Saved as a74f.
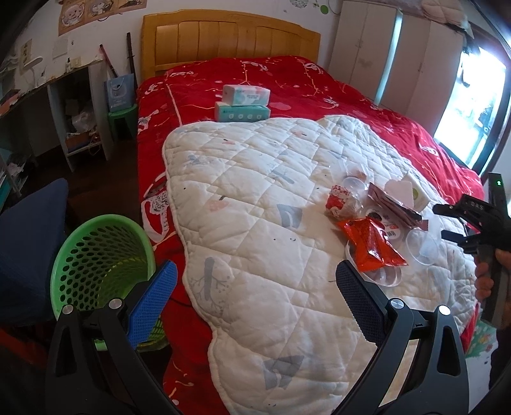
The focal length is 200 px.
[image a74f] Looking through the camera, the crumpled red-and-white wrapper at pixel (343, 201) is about 26.3cm away.
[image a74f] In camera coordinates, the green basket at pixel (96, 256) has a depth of 33.6cm.
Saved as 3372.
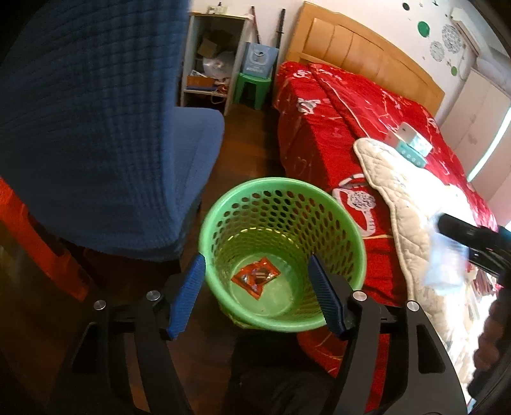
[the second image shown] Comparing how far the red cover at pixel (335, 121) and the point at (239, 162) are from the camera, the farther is the point at (239, 162).
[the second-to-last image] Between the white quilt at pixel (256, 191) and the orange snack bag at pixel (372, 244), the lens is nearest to the orange snack bag.
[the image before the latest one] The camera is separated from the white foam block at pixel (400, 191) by 30.9cm.
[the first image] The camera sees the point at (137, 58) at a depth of 103.5cm.
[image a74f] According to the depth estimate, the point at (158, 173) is 41.4cm from the camera.
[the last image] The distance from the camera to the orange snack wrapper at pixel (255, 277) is 46.6cm.
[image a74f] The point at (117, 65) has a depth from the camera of 99.5cm.
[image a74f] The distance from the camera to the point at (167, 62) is 113.4cm.
